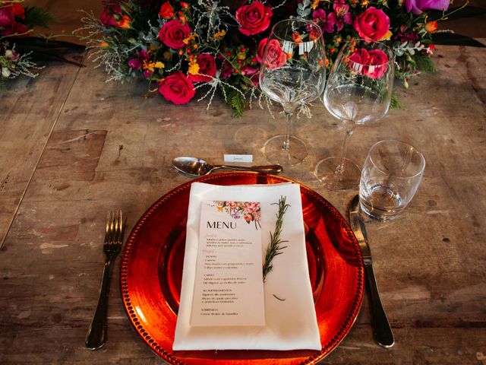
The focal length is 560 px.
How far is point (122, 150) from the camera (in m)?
0.930
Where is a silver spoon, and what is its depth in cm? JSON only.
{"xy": [206, 168], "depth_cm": 88.7}
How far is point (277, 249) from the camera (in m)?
0.752
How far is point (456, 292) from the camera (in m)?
0.738
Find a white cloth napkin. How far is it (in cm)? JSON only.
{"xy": [278, 281], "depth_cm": 71.9}
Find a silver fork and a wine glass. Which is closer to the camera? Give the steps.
Silver fork: at (109, 258), depth ~ 76.0 cm
Wine glass: at (355, 102), depth ~ 85.8 cm
Depths: 76.0 < 85.8
Closer to the camera: silver fork
